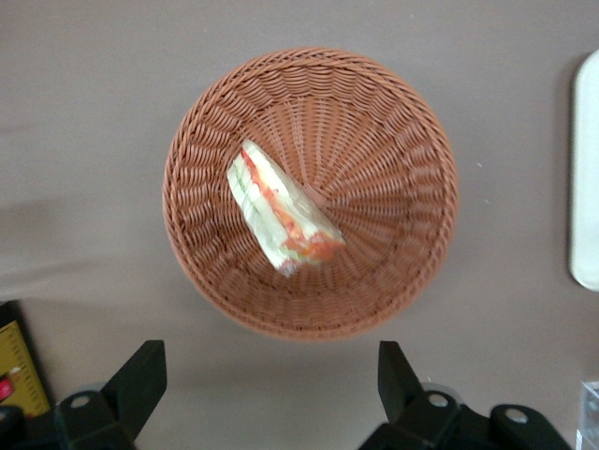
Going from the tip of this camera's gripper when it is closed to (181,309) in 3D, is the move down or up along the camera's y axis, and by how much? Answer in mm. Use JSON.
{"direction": "down", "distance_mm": 46}

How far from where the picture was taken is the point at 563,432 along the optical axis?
48.0cm

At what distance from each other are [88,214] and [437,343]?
450 millimetres

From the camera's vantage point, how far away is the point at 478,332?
1.470 feet

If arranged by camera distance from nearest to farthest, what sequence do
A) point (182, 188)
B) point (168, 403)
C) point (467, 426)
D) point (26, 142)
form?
point (467, 426) → point (182, 188) → point (26, 142) → point (168, 403)

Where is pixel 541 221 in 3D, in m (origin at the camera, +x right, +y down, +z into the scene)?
(0.275, -0.009, 0.415)

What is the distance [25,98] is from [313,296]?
1.261ft

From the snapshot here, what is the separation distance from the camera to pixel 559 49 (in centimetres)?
37.3

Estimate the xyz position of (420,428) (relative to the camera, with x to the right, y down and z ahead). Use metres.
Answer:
(0.030, 0.050, 0.091)

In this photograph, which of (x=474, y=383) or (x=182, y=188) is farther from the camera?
(x=474, y=383)

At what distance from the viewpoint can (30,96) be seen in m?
0.392

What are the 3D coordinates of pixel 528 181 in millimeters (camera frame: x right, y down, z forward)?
(254, -54, 405)

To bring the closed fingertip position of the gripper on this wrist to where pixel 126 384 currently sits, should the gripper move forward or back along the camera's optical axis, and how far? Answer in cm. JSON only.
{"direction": "back", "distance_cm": 4.8}

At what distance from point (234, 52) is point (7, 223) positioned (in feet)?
1.089

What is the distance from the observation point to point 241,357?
0.461 metres

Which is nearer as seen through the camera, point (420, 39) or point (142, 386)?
point (142, 386)

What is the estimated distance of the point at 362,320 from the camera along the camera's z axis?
1.274 feet

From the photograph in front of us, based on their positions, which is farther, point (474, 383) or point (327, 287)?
point (474, 383)

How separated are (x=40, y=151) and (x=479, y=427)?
18.95 inches

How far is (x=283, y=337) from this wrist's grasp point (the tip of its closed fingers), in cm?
23.5

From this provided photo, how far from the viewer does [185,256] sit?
0.377 metres

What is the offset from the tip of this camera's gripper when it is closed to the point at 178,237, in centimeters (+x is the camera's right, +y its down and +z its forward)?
(-11.4, -4.4, 20.6)

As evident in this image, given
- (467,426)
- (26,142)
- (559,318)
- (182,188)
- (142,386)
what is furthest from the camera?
(559,318)

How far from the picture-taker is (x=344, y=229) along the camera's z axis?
401 mm

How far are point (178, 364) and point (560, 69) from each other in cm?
55.4

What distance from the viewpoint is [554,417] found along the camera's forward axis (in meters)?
0.474

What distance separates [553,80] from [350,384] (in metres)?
0.420
